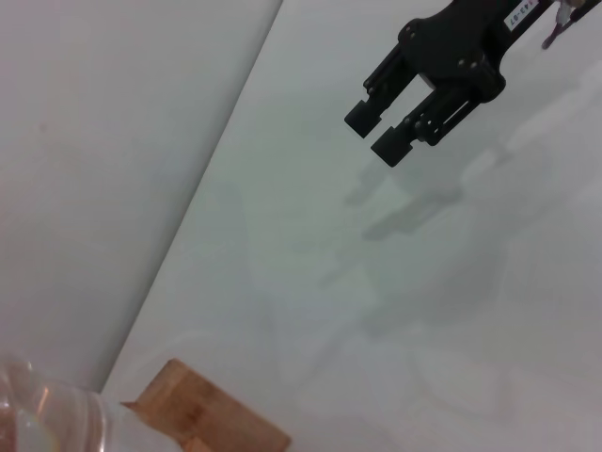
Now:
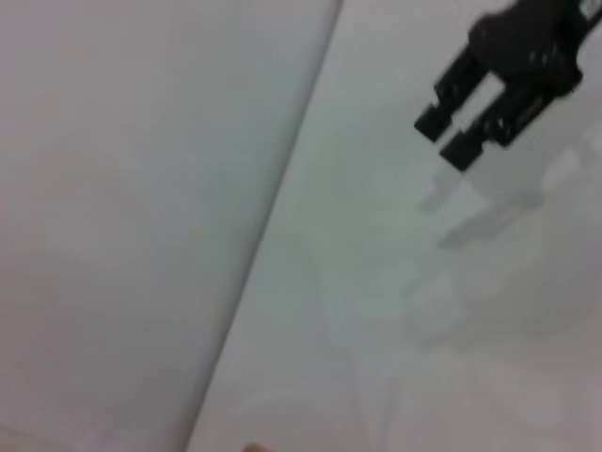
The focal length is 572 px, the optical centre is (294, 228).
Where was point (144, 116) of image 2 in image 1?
[76, 51]
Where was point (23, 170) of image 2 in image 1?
out of view
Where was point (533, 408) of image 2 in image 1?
[427, 346]
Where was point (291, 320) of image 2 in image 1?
[214, 266]
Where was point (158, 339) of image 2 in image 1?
[79, 277]
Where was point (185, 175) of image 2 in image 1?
[116, 117]
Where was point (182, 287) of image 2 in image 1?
[106, 228]
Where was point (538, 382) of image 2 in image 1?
[433, 324]
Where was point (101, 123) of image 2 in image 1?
[31, 53]
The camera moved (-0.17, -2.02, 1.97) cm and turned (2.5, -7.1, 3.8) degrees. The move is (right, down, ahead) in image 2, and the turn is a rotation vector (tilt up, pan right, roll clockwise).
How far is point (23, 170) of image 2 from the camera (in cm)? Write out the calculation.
In image 1: out of view, so can't triangulate
Depth by eye ≈ 40.1 cm
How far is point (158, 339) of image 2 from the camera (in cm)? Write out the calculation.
In image 1: (79, 277)
Lens distortion: small
Without the rotation = (79, 277) rotated by (-2.5, 7.1, -3.8) degrees = (160, 311)
Parallax in y = 311 - 339 = -28 px
Pixels from centre = 311 - 228 = 83 px
Depth = (focal length · move down - pixels from centre · move ahead) / parallax = (572 · (-2.02) - 83 · 1.97) / (-28) = (-1155.44 - 163.51) / (-28) = -1318.95 / (-28) = 47.1 cm
